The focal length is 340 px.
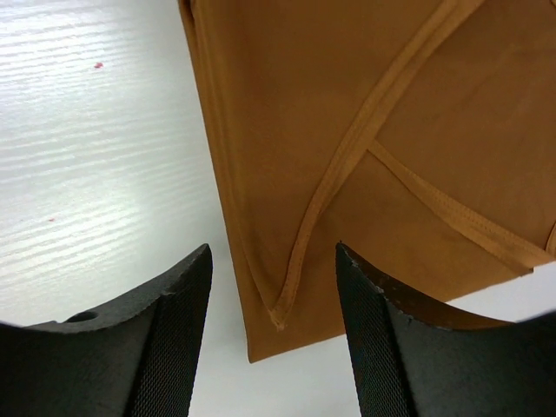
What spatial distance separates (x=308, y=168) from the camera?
204mm

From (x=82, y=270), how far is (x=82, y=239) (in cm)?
1.8

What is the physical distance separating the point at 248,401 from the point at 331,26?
0.800 ft

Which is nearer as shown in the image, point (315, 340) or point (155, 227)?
point (155, 227)

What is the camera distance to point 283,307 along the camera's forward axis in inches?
8.36

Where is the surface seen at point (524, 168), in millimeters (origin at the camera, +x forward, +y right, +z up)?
(254, 188, 31)

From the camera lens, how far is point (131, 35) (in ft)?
0.557

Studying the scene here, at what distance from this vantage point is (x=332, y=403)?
25.0 centimetres

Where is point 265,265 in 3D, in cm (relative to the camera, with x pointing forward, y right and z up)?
(20.8, -0.7, -3.4)

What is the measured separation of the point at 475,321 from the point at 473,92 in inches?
8.39

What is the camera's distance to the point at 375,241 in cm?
22.9

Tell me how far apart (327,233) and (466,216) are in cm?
11.2

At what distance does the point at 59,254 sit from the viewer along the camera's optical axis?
181 millimetres

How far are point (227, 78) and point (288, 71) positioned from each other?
3.5 cm

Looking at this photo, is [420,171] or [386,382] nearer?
[386,382]

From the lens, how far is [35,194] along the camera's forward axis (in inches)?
6.77

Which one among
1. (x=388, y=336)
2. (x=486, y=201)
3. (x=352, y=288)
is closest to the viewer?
(x=388, y=336)

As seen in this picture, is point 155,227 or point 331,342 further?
point 331,342

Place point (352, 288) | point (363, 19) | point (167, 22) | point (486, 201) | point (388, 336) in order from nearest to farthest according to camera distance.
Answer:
point (388, 336), point (352, 288), point (167, 22), point (363, 19), point (486, 201)

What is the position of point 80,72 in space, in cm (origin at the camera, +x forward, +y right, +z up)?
(16.7, -9.7, 6.8)

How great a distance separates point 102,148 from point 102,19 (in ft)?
0.205

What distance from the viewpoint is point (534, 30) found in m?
0.233

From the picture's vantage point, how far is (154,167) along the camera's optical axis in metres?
0.185
